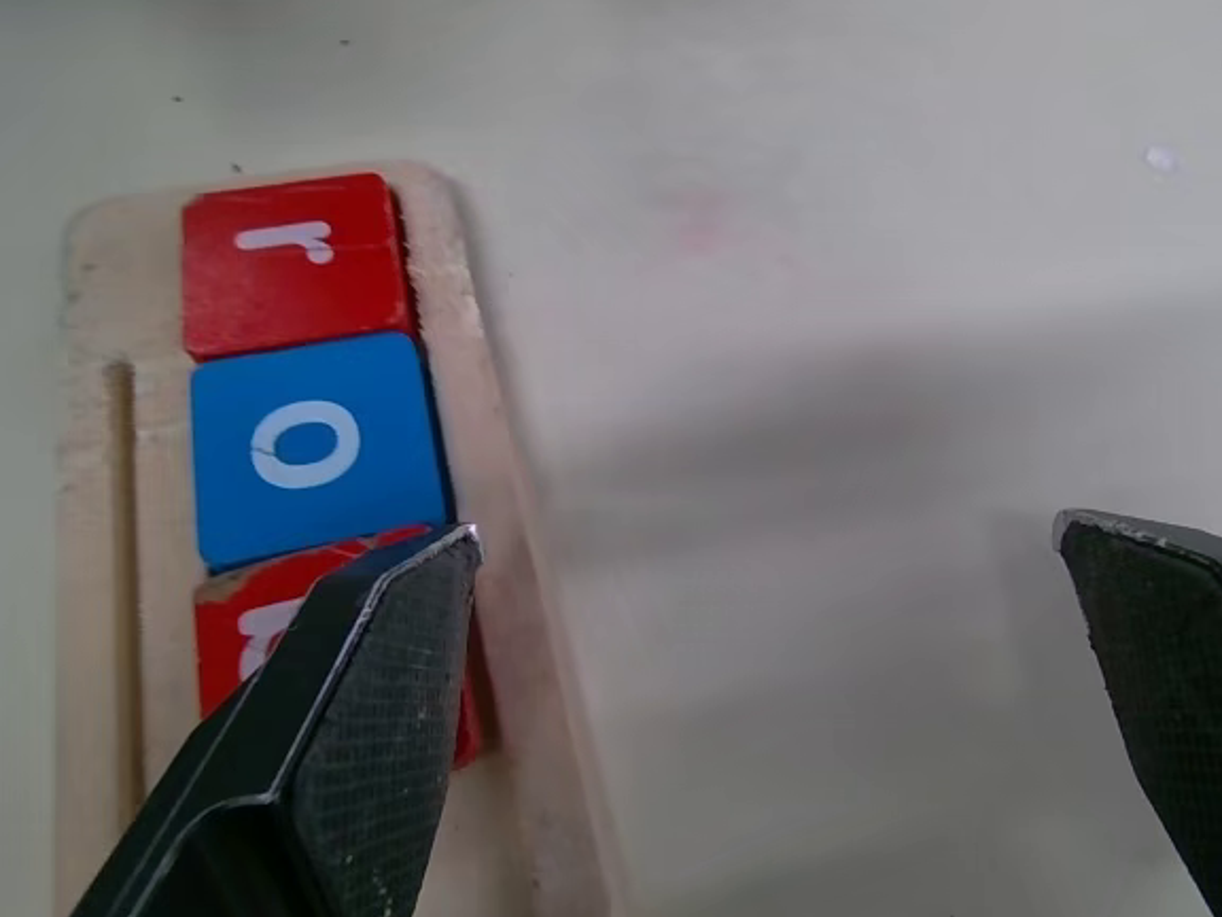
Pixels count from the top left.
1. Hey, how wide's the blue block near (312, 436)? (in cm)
approximately 3.0 cm
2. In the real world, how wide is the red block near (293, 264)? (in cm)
approximately 3.0 cm
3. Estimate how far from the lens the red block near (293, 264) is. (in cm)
approximately 12.1 cm
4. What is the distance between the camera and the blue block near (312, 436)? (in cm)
approximately 10.9 cm
